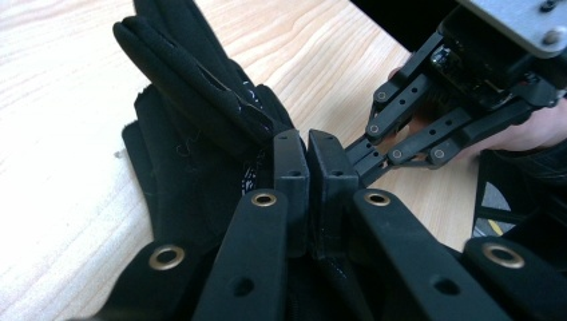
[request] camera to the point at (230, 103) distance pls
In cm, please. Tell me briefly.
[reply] 11.7 cm from the camera.
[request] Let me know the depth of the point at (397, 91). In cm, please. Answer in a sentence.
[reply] The depth is 17.7 cm.
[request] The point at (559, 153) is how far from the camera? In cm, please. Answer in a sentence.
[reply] I'd say 21.3 cm.
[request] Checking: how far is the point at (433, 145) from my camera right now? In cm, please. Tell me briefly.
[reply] About 16.2 cm from the camera.
